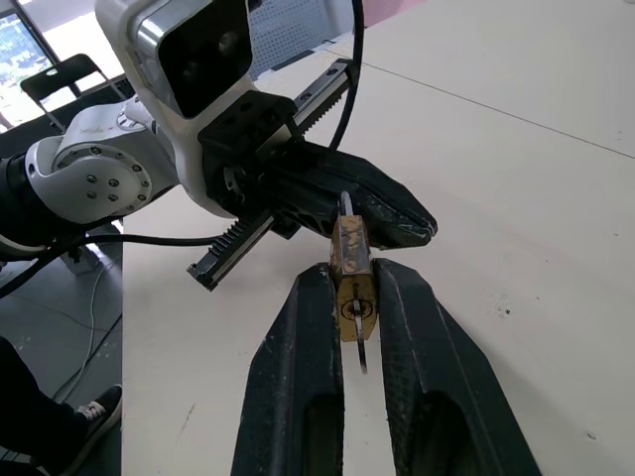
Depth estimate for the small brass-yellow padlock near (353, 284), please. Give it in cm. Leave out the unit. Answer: 9.2
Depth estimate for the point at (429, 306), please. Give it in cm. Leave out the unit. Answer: 7.4
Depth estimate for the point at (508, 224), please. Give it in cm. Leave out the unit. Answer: 25.8
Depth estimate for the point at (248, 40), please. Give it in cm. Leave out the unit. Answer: 15.1
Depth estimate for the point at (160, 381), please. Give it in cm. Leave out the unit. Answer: 25.2
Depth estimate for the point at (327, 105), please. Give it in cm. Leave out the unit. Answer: 18.6
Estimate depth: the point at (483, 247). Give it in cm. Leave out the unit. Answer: 25.0
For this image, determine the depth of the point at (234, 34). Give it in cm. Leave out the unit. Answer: 14.5
